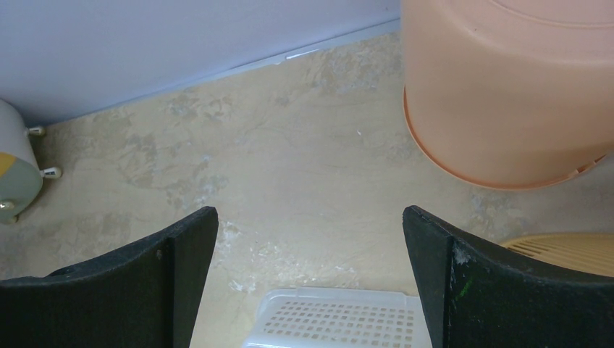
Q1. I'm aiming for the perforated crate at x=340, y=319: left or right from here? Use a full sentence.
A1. Relative to the end effector, the perforated crate at x=340, y=319 falls on the right.

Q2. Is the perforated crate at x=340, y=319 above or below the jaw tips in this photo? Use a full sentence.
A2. The perforated crate at x=340, y=319 appears below the jaw tips in the photo.

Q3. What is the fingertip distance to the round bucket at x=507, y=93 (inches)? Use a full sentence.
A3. Measured from the fingertips, the round bucket at x=507, y=93 is 5.2 in away.

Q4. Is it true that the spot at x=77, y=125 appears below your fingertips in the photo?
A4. No.

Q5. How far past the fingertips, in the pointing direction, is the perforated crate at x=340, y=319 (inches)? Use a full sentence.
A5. Moving straight along its axis, the tool tip reaches the level of the perforated crate at x=340, y=319 after 0.7 in.

